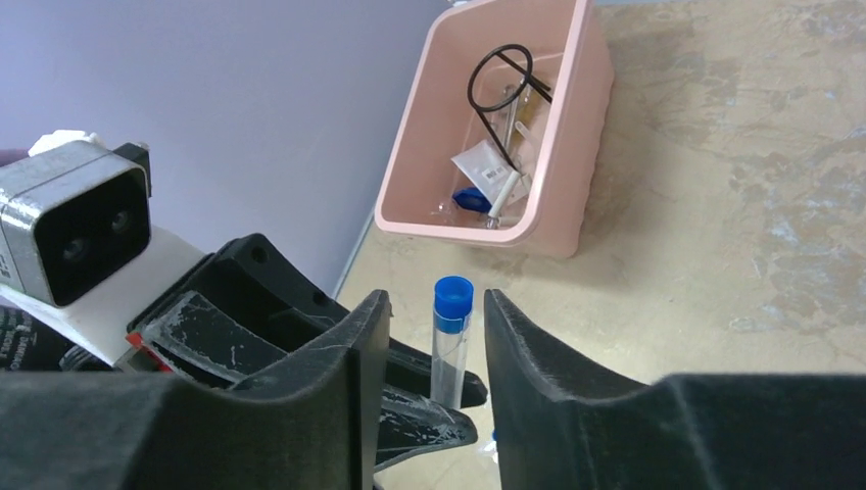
Nudging the white packet located at (479, 162) sideways with fingers on its left side in the camera's view: toward the gripper or away from the gripper? away from the gripper
Picture a shutter sliding down over the image from the top. Which gets covered first: the white packet located at (479, 162) or the blue-capped thin tube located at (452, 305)? the white packet
